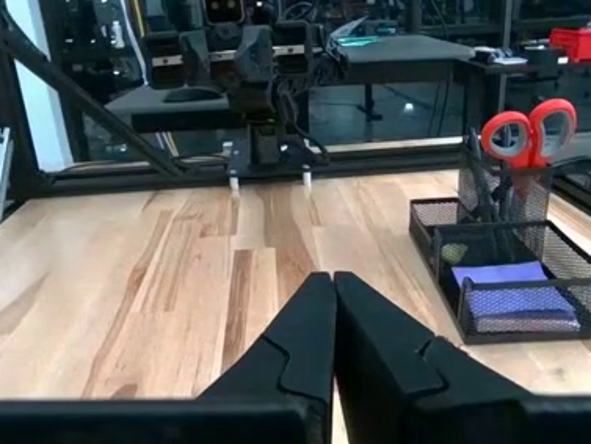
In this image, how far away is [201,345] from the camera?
39.3 centimetres

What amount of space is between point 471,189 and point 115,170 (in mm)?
507

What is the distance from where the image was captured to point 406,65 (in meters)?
1.00

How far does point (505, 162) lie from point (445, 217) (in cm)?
11.7

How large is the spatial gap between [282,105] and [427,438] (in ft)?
2.19

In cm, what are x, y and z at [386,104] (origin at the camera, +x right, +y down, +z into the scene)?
(62.7, -81.4, 348.5)

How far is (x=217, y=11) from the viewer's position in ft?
1.81

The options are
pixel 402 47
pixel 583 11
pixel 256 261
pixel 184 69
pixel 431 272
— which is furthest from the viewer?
pixel 583 11

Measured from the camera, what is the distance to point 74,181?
0.71 meters

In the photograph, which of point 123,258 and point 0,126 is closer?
point 123,258

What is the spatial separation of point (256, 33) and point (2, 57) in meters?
0.34

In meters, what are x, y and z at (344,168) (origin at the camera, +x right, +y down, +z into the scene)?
(0.071, -0.079, 0.745)

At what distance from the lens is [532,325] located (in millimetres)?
383

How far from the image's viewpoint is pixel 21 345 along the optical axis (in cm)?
39.8

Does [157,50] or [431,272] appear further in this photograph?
[157,50]

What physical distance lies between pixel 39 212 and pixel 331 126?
297.2 centimetres

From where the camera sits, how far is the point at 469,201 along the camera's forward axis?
1.647 feet

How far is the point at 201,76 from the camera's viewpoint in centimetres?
56.9

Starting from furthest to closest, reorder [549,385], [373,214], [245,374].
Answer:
[373,214]
[549,385]
[245,374]

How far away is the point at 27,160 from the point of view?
684 mm

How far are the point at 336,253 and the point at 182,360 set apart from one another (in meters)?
0.20

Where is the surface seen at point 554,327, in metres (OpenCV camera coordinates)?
(0.193, 0.078, 0.382)

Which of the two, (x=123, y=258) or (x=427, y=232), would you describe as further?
(x=123, y=258)
